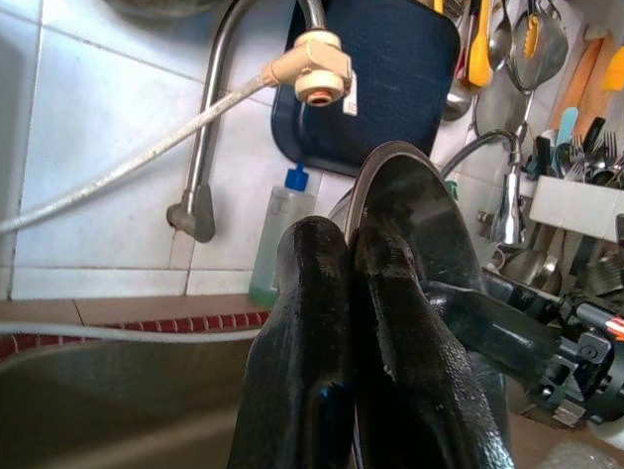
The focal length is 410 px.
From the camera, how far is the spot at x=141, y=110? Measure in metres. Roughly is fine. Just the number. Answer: 0.44
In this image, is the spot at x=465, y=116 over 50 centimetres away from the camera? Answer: yes
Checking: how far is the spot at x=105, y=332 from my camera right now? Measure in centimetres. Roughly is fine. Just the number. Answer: 40
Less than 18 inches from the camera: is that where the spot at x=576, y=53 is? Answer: no
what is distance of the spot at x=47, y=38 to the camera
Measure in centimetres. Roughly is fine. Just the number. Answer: 38
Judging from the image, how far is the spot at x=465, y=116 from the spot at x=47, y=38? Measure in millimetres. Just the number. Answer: 704
